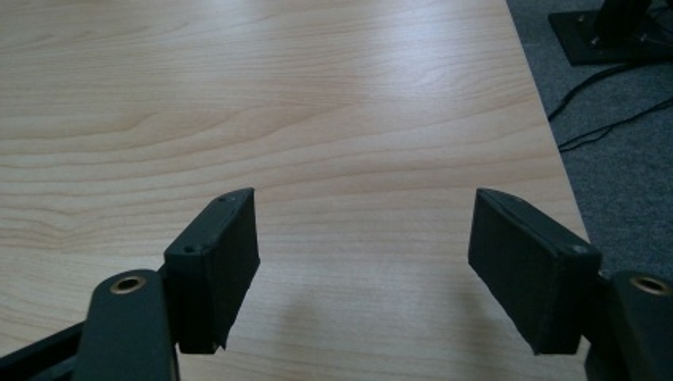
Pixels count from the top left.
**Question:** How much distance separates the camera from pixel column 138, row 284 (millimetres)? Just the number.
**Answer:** 64

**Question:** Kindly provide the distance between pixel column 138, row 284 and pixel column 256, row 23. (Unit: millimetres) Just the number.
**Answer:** 219

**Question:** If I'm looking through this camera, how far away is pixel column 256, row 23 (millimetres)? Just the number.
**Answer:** 237

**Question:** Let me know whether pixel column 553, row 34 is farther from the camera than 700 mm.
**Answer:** yep

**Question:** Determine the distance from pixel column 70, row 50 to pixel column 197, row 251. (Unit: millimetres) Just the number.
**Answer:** 277

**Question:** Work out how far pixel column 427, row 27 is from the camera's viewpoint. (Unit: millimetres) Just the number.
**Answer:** 205

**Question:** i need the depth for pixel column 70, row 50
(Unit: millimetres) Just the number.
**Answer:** 253

